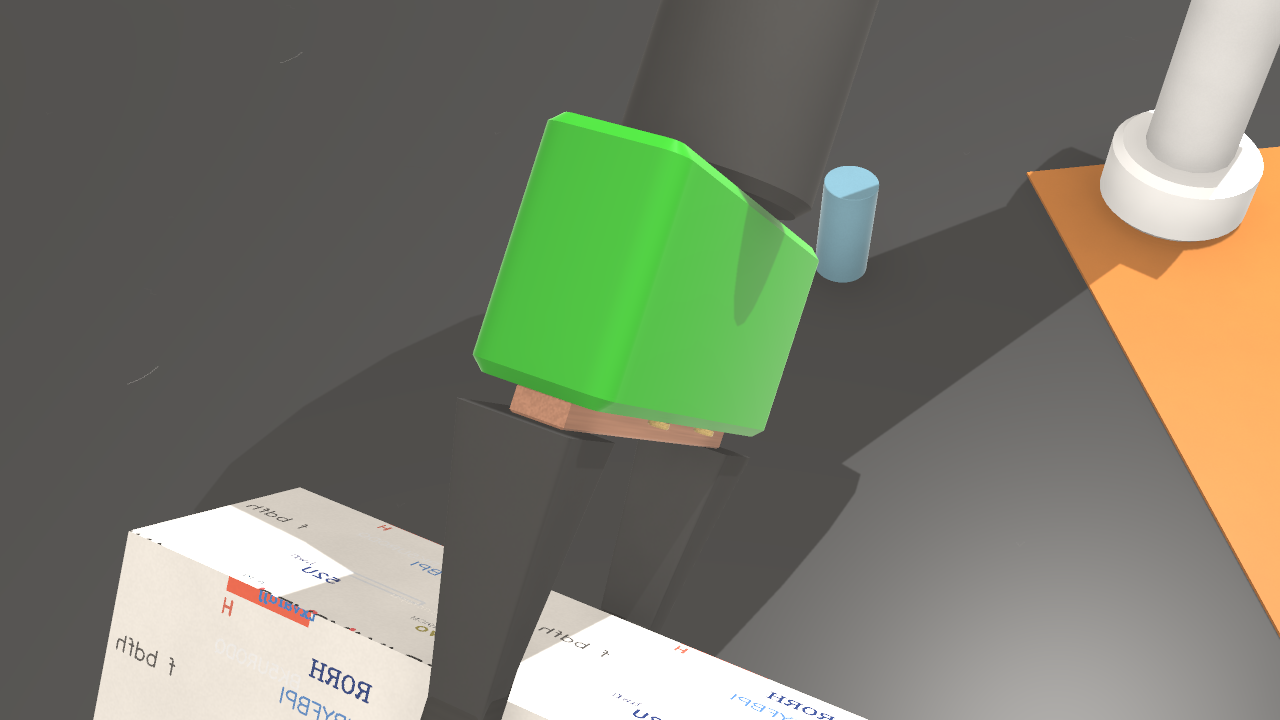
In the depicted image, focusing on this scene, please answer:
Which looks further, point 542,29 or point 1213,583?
point 542,29

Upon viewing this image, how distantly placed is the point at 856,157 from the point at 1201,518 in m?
0.271

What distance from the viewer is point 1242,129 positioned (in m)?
0.634

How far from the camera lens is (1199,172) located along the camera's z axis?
2.123ft

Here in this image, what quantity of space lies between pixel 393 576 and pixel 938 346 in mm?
361

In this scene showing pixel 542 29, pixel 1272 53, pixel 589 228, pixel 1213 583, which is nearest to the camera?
pixel 589 228

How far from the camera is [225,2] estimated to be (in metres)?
0.831

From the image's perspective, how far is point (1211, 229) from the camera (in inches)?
25.77

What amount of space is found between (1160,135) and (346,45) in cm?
46.7

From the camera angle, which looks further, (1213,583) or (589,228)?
(1213,583)

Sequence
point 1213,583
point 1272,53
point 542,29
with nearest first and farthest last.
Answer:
point 1213,583 → point 1272,53 → point 542,29

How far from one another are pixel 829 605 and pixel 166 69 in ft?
1.700

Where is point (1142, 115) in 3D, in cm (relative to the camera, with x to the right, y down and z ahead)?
(26.1, -12.7, 68.0)

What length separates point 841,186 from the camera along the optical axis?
2.025 feet

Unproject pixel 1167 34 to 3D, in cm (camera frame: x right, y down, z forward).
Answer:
(32.0, -19.8, 79.6)

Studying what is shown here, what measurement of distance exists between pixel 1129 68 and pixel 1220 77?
0.556 ft

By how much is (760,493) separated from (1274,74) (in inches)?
17.36

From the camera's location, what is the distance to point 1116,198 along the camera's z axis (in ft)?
2.197

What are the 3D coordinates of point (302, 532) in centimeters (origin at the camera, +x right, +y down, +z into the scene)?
(-8.7, 4.5, 33.9)

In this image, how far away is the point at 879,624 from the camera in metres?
0.516

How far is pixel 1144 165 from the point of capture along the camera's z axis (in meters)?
0.652

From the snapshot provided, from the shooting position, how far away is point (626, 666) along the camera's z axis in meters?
0.308

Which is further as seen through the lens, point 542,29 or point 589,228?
point 542,29
